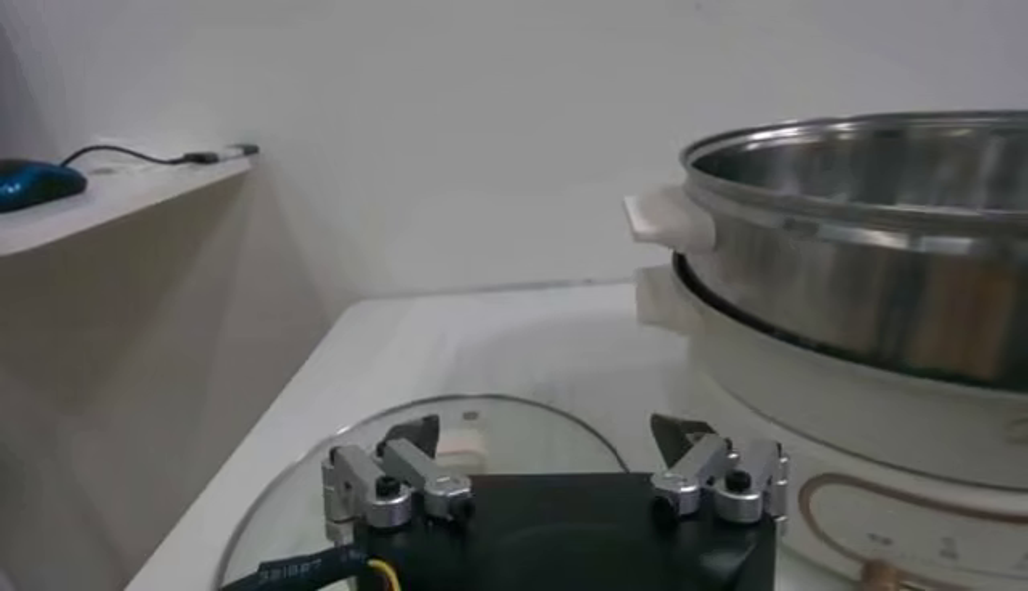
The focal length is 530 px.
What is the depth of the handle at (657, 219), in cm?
30.9
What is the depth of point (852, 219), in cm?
21.7
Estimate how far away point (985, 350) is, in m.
0.21
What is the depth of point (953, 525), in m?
0.24
